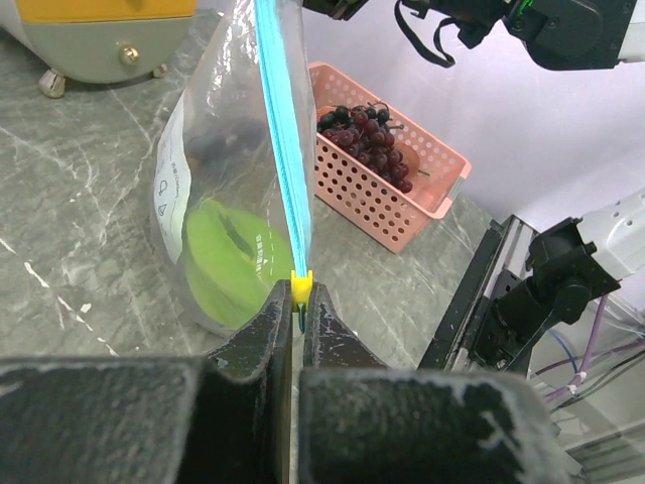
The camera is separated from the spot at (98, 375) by 3 cm.
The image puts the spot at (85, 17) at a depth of 41 cm.
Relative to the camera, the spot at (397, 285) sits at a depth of 48 cm.
